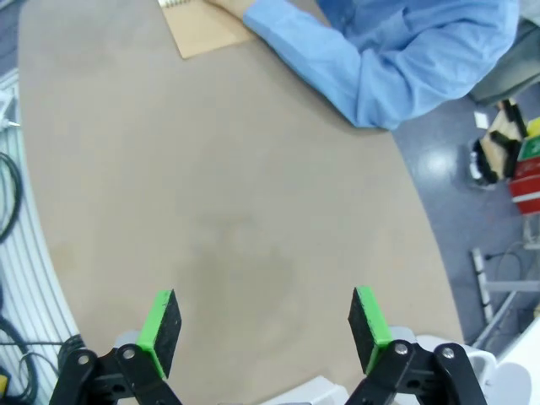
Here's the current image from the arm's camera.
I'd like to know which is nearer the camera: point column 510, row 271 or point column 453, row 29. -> Point column 453, row 29.
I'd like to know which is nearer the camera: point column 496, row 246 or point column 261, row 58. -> Point column 261, row 58.
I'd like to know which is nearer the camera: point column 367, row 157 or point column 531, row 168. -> Point column 367, row 157.
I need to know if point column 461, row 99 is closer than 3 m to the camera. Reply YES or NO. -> YES.
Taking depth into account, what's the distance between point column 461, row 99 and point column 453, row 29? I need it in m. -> 1.70 m.
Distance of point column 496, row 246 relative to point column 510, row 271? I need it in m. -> 0.26 m.
